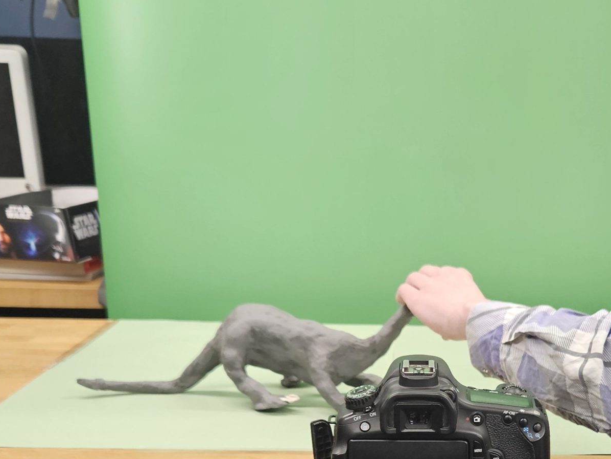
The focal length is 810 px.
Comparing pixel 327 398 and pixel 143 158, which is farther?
pixel 143 158

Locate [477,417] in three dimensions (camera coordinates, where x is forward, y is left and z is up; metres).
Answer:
(0.61, -0.13, -0.15)

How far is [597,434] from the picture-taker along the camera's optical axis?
93 cm

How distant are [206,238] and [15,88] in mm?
810

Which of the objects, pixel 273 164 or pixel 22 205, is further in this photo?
pixel 22 205

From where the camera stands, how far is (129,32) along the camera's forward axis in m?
1.46

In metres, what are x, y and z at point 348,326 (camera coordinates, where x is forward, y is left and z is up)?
(1.43, -0.08, -0.17)

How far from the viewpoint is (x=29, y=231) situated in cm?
186

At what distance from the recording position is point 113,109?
1.48 meters

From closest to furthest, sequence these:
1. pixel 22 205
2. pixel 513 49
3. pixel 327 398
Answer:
pixel 327 398, pixel 513 49, pixel 22 205

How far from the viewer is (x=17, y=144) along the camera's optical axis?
6.80 ft

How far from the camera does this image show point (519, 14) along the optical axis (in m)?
1.37

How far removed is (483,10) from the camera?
1.38 metres

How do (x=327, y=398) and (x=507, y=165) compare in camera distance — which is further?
(x=507, y=165)

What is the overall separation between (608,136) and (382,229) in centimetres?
43

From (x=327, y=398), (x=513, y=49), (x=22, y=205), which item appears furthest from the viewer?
(x=22, y=205)

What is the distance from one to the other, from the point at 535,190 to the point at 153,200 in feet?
2.23

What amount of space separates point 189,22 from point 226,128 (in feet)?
0.60

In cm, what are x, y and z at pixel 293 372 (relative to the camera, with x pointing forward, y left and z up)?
(111, 2, -20)

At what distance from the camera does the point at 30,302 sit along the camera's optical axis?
5.93ft

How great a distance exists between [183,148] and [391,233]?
1.29 ft

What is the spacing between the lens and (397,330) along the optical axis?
1043mm

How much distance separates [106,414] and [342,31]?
29.7 inches
